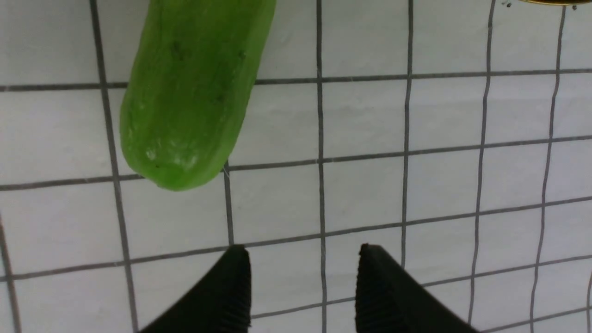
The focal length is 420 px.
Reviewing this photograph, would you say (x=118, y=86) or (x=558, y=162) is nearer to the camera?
(x=118, y=86)

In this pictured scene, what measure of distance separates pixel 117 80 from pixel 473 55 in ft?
0.58

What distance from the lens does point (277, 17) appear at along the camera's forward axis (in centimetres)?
18.9

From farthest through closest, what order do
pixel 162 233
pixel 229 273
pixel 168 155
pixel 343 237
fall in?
pixel 343 237 > pixel 162 233 > pixel 168 155 > pixel 229 273

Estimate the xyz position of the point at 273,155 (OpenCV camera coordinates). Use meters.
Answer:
(-0.012, -0.008, 0.203)

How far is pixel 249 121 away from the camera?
19.6 cm

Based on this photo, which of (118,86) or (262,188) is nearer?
(118,86)

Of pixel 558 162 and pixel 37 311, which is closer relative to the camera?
pixel 37 311

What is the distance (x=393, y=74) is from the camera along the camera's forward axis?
0.694 ft

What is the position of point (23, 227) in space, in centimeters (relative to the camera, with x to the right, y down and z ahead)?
(-11.6, 2.4, 17.8)

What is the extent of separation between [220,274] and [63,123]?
0.12m

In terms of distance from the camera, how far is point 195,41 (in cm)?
14.2

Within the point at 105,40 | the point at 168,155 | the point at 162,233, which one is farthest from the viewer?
the point at 162,233

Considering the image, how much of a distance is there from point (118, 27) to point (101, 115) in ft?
0.12

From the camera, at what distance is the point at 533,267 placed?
0.27 m

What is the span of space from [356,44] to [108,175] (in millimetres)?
129

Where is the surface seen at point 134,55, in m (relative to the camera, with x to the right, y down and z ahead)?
(-0.068, -0.049, 0.176)

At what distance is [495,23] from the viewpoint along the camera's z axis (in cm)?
22.2

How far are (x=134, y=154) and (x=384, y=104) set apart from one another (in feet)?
0.41

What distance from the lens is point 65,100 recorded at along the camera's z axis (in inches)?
6.78

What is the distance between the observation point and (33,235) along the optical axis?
17.9 centimetres

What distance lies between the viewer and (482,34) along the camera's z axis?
22.1 cm

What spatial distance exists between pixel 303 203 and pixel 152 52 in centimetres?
10.4
